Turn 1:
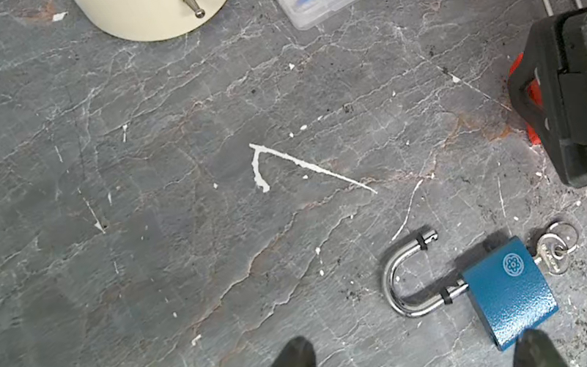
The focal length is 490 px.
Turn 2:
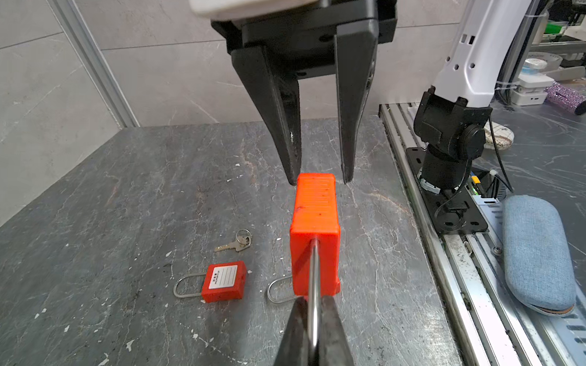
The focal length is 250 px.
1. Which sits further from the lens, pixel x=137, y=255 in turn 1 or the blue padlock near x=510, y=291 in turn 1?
pixel x=137, y=255 in turn 1
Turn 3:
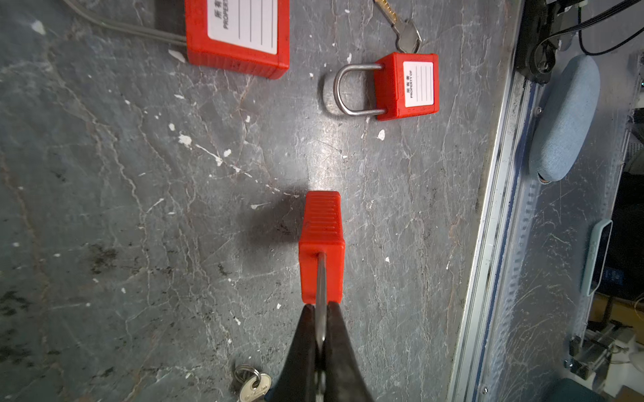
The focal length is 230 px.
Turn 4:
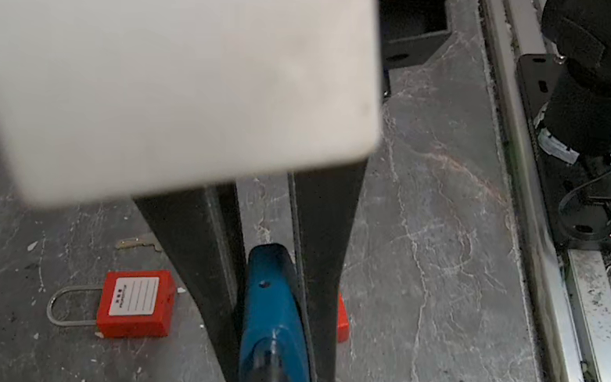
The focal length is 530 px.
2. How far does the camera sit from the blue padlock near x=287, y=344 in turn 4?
11 cm
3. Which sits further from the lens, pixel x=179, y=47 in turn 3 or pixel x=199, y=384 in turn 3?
pixel x=199, y=384 in turn 3
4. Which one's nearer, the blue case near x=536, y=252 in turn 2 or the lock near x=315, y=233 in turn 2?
the lock
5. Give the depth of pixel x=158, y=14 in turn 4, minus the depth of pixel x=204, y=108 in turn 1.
-23 cm
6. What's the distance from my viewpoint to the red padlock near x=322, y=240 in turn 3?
10 cm
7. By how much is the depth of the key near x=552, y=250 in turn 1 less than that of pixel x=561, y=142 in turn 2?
20 cm
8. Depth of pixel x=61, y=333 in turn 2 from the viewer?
32 cm
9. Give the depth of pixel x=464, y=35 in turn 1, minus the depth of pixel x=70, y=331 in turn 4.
-8 cm
